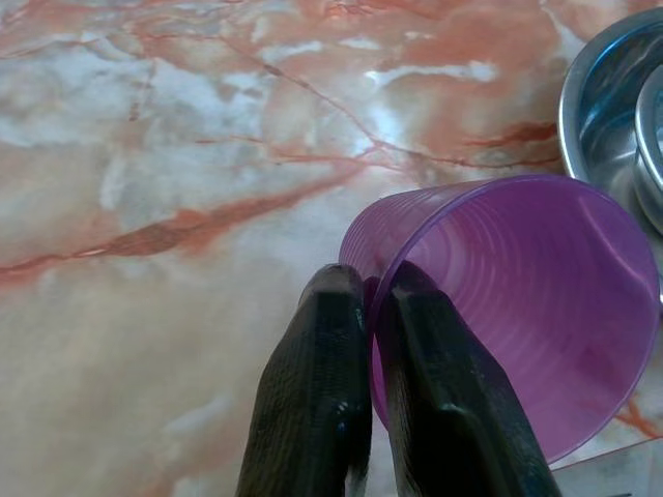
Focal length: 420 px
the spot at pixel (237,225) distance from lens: 20.4 cm
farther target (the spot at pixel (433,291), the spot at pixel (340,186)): the spot at pixel (340,186)
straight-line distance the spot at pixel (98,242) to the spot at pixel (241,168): 7.9 cm
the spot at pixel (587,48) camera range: 18.8 cm
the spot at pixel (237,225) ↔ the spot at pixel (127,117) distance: 9.8 cm
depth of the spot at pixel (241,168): 21.7 cm
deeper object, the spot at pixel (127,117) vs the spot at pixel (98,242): the spot at pixel (127,117)
